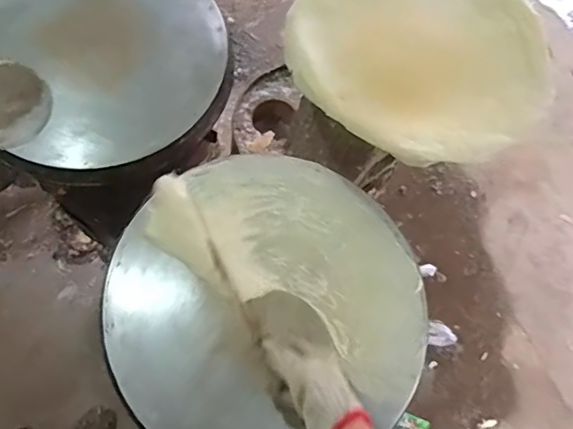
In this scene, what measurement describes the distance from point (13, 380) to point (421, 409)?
1104mm

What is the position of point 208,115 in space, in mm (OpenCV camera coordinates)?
(-115, -145, 720)

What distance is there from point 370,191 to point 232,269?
23.27 inches

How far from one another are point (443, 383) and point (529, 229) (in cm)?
55.3

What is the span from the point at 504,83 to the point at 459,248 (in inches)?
36.26

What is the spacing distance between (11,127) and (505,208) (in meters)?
1.503

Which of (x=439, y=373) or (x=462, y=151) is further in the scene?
(x=439, y=373)

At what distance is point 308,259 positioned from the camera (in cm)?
64.4

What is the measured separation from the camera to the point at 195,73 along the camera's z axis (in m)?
0.733

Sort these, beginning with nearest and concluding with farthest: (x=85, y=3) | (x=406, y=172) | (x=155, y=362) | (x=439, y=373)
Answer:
(x=155, y=362) → (x=85, y=3) → (x=439, y=373) → (x=406, y=172)

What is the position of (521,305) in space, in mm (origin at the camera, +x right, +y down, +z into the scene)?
(689, 267, 1585)

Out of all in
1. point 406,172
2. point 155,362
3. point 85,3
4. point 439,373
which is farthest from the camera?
point 406,172

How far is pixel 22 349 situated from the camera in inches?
51.35

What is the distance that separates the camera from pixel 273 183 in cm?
67.7

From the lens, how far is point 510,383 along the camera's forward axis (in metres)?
1.480

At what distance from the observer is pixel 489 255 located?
1613mm

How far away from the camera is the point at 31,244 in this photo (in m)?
1.416

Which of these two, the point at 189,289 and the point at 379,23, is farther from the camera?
the point at 379,23

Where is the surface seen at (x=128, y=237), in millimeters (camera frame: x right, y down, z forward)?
(-202, 30, 623)

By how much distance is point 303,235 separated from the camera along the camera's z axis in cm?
65.3

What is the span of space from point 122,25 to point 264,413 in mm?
586

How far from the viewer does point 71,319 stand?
1.354 metres
